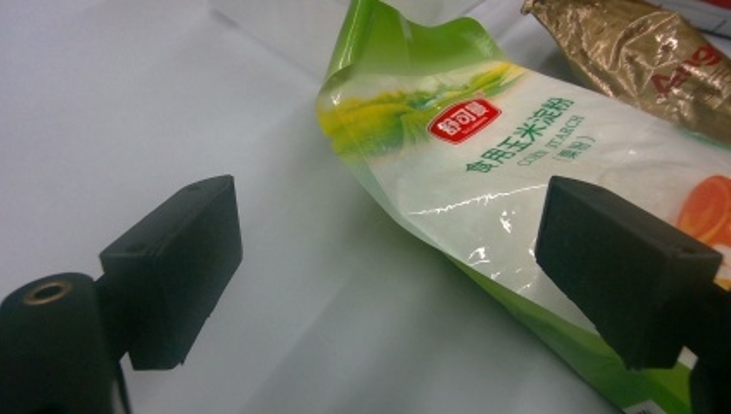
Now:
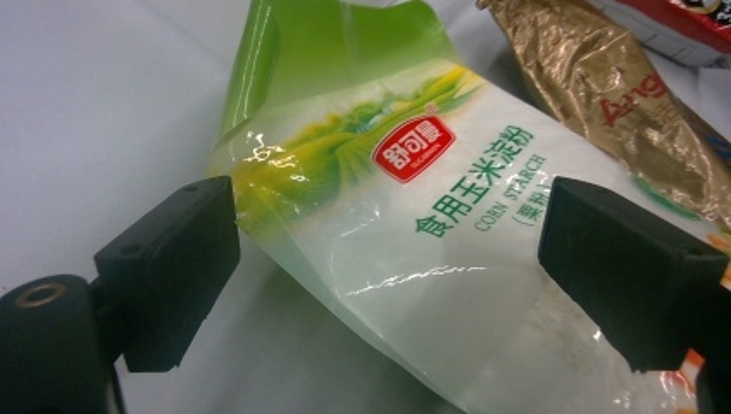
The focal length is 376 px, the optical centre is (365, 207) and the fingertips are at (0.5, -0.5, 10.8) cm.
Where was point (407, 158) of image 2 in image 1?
[458, 128]
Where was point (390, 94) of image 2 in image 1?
[443, 85]
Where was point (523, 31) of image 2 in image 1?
[565, 26]
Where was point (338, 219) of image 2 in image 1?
[403, 163]
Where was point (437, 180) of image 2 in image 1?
[484, 140]
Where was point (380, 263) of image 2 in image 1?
[436, 192]
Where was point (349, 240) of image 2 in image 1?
[410, 178]
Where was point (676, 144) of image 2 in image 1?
out of view
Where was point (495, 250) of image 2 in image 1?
[536, 177]
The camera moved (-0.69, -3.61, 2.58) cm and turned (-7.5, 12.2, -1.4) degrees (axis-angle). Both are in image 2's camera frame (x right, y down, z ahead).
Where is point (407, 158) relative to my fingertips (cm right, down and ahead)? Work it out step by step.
Same point in image 1: (458, 128)
Lens distortion: small
Without the rotation = (458, 128) rotated by (7.5, -12.2, 1.4) degrees = (380, 79)
Disparity in y = 79 - 158 = -79 px
Pixels from centre = 79 - 207 = -128 px
Depth = (focal length × move down - pixels from centre × move ahead) / disparity = (376 × (-3.61) - (-128) × 2.58) / (-79) = (-1357.36 - (-330.24)) / (-79) = -1027.12 / (-79) = 13.0 cm
Right of the camera = (x - centre x) × depth / focal length = (407 - 365) × 13.0 / 376 = 1.5 cm
Down from the camera = (y - centre y) × depth / focal length = (158 - 207) × 13.0 / 376 = -1.7 cm
Offset = (right, down, depth) - fingertips = (1.5, -1.7, 13.0) - (0.5, -0.5, 10.8) = (1.0, -1.2, 2.2) cm
Between the fingers? no
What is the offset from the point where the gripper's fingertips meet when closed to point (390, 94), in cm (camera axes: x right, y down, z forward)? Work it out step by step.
Same point in image 1: (443, 85)
Lens distortion: small
Without the rotation = (443, 85) rotated by (7.5, -12.2, 1.4) degrees = (367, 32)
Disparity in y = 32 - 94 = -62 px
Pixels from centre = 32 - 207 = -175 px
Depth = (focal length × move down - pixels from centre × move ahead) / disparity = (376 × (-3.61) - (-175) × 2.58) / (-62) = (-1357.36 - (-451.5)) / (-62) = -905.86 / (-62) = 14.6 cm
Right of the camera = (x - centre x) × depth / focal length = (390 - 365) × 14.6 / 376 = 1.0 cm
Down from the camera = (y - centre y) × depth / focal length = (94 - 207) × 14.6 / 376 = -4.4 cm
Offset = (right, down, depth) - fingertips = (1.0, -4.4, 14.6) - (0.5, -0.5, 10.8) = (0.5, -3.9, 3.8) cm
Between the fingers? no
